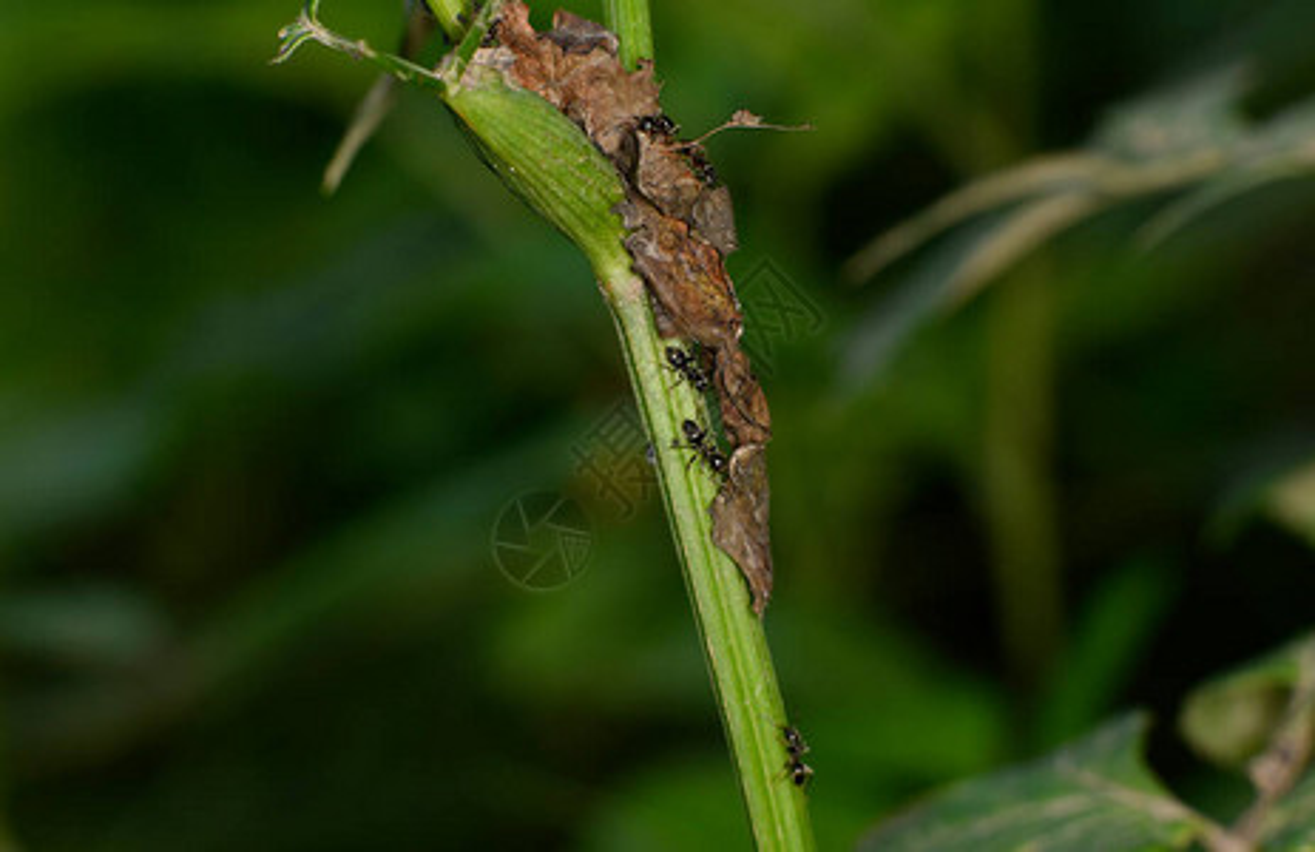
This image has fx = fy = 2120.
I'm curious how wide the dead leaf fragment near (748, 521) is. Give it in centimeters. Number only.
0.4

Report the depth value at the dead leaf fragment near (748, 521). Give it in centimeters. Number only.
15.5

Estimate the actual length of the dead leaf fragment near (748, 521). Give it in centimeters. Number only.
1.3

